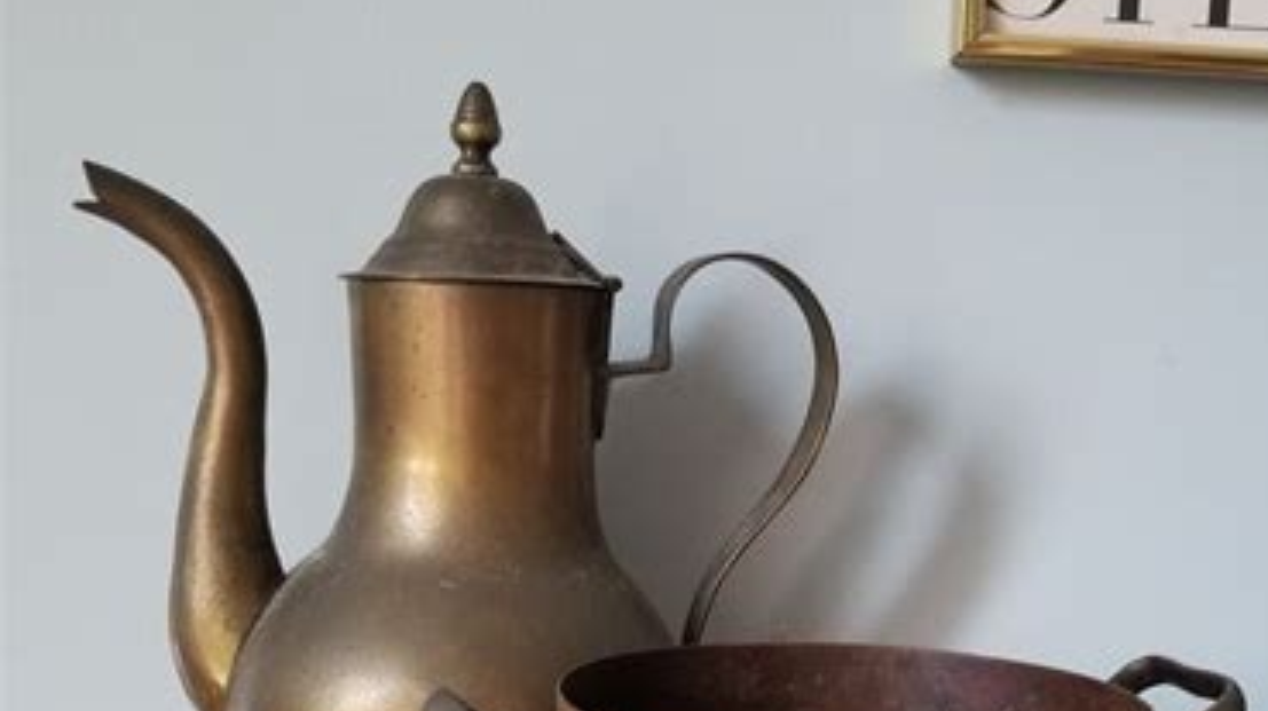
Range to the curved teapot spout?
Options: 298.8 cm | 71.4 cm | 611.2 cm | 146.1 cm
71.4 cm
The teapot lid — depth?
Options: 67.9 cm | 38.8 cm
67.9 cm
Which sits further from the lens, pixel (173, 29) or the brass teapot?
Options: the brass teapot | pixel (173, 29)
pixel (173, 29)
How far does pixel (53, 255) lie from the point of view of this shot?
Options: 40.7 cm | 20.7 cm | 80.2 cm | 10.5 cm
80.2 cm
